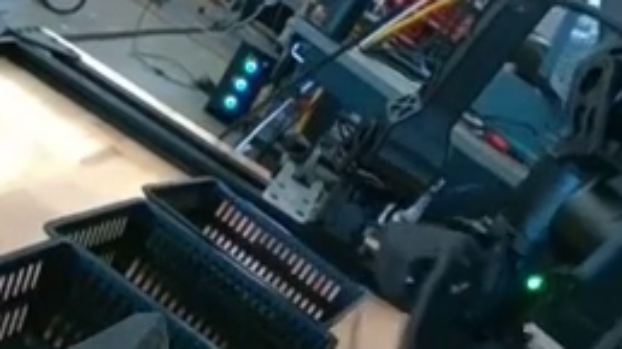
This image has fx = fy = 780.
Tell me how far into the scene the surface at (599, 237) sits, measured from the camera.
16.5 inches
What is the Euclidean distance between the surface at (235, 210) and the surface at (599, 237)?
10.0 inches
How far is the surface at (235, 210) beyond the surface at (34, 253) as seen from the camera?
7.6 inches
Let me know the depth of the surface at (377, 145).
29.5 inches
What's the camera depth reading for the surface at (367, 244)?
32.3 inches
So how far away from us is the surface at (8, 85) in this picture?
28.4 inches
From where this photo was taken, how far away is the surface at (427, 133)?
29.0 inches
